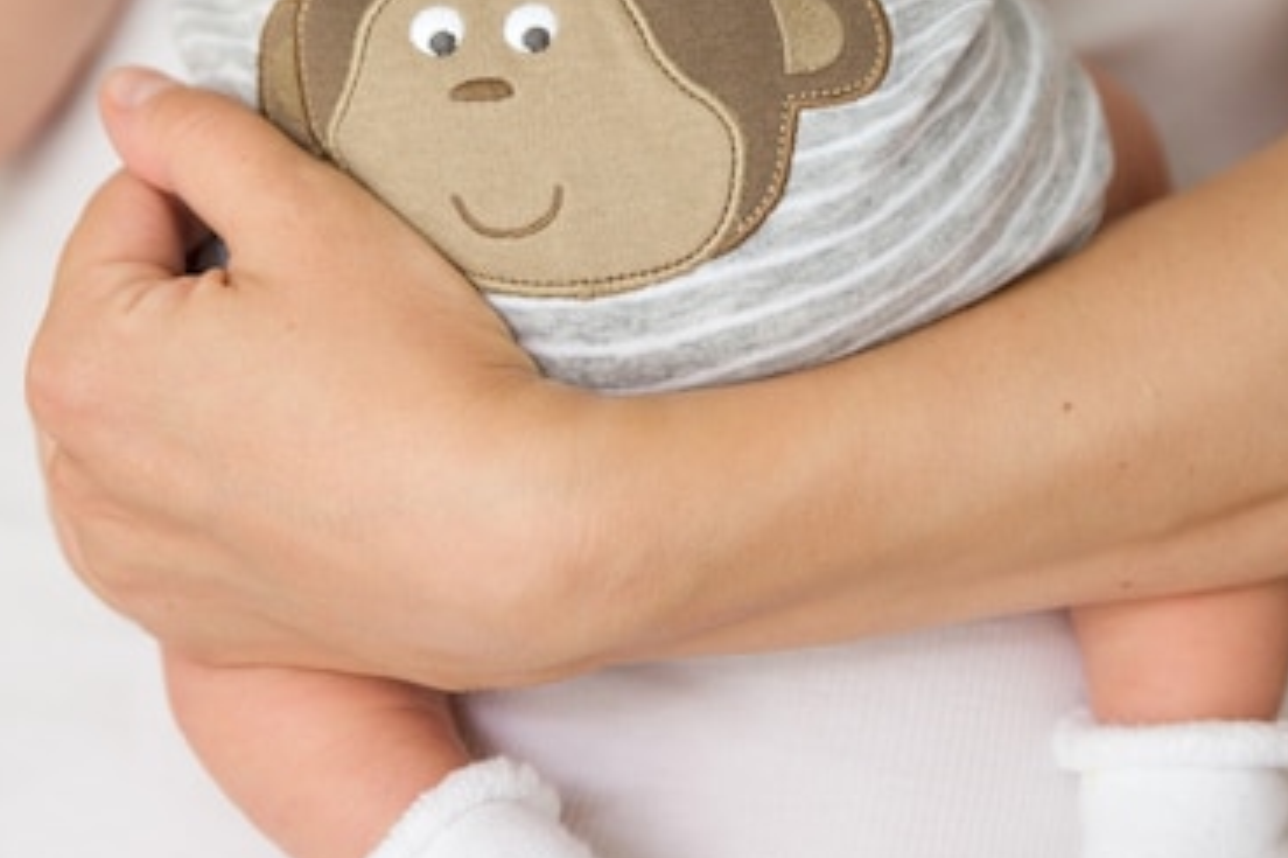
Judging from the image, how far is point (131, 386) from the monkey face patch at pixel (568, 68)? Use a full sentence. -> The actual distance between point (131, 386) and the monkey face patch at pixel (568, 68) is close to 3.7 inches.
I'd like the distance from the camera to the monkey face patch at pixel (568, 68). Use a full sentence. -> The monkey face patch at pixel (568, 68) is at a depth of 25.7 inches.
I'm wondering how far point (656, 145) is from point (1072, 229). Tell me briefly. -> The Euclidean distance from point (1072, 229) to point (656, 145) measures 3.1 inches.
Point (1072, 229) — depth? Tell me briefly. -> The distance from the camera to point (1072, 229) is 26.7 inches.
Depth to point (656, 145), please. Tell me briefly. -> The image puts point (656, 145) at a depth of 25.6 inches.
Estimate the camera's range to point (376, 807). Tell me briefly. -> Looking through the camera, point (376, 807) is about 26.3 inches away.
